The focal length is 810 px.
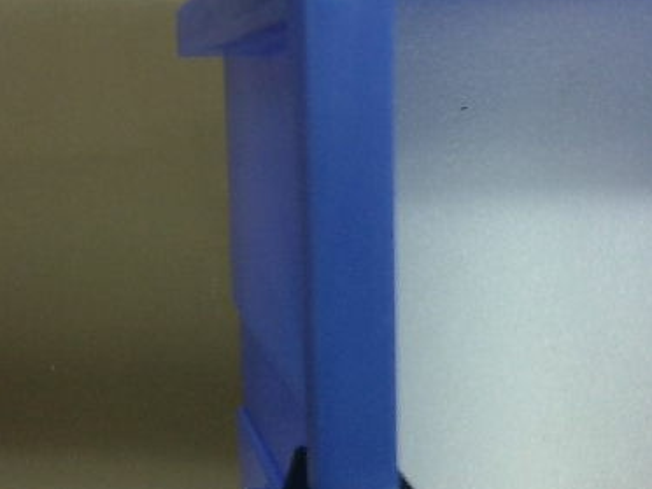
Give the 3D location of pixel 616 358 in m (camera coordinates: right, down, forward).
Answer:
(0.084, 0.033, 0.241)

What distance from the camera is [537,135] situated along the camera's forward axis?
0.22 metres

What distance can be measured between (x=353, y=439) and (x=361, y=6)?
55 millimetres

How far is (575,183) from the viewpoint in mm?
226

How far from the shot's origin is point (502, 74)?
0.21m

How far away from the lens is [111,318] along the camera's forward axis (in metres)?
0.36

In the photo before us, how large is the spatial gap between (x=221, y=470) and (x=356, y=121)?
1.016 ft

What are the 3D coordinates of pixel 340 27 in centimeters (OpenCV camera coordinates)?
(0.2, -2.5, 9.4)

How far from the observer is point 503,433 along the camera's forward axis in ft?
0.78

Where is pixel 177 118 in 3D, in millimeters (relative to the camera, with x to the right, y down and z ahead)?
(-64, -54, 344)

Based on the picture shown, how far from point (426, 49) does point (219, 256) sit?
0.577 feet

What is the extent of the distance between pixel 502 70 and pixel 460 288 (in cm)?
5.9

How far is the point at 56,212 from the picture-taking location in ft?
1.14

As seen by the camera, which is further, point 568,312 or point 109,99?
point 109,99

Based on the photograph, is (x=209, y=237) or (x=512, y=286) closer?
(x=512, y=286)

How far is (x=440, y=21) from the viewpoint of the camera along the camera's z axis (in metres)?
0.21

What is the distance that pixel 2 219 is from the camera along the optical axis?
0.35 meters

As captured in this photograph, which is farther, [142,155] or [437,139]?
[142,155]

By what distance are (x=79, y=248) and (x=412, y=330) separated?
18.5cm

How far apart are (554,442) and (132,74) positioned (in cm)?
21.9

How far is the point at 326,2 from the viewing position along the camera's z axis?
9.3cm
